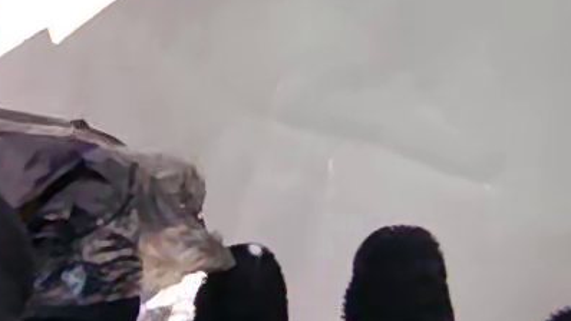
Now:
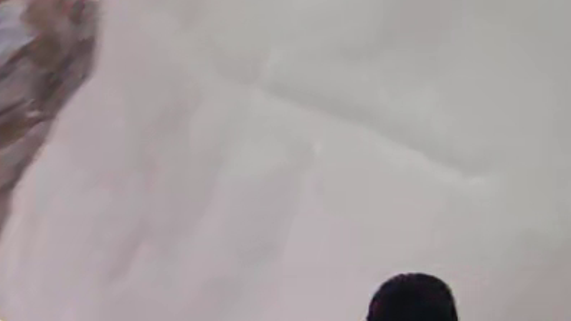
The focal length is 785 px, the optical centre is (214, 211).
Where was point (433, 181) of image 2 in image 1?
[445, 189]
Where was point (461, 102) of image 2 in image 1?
[463, 114]
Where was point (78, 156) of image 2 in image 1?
hidden
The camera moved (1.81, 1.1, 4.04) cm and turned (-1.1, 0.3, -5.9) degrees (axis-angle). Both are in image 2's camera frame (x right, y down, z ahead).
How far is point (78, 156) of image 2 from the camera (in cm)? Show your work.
In image 1: hidden, so can't triangulate
Estimated depth: about 85.8 cm
